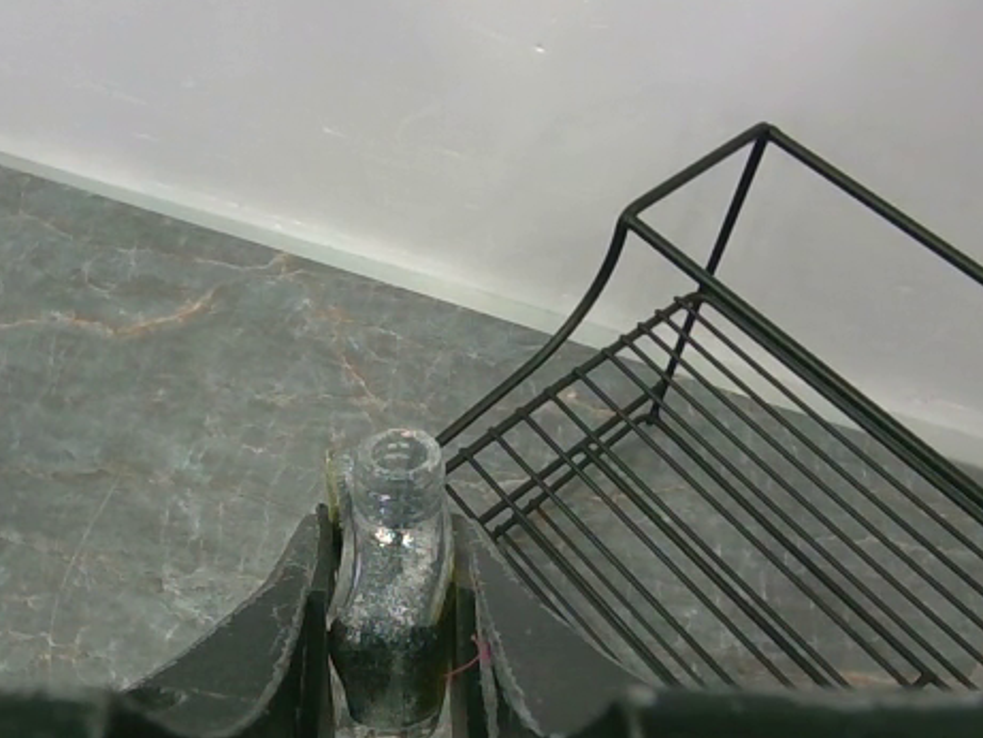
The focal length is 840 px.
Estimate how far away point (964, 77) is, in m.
0.381
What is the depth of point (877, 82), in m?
0.398
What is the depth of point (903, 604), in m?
0.483
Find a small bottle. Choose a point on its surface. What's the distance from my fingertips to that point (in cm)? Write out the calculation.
Where the fingertips would meet: pixel (399, 538), depth: about 14.9 cm
Small bottle: pixel (387, 617), depth: about 11.4 cm
Ahead = object depth - fingertip depth = 11.4 - 14.9 = -3.5 cm
Right of the fingertips: about -0.1 cm
Down from the fingertips: about 0.6 cm
Total distance = sqrt(ahead^2 + right^2 + down^2) = sqrt((-3.5)^2 + (-0.1)^2 + 0.6^2) = 3.6 cm
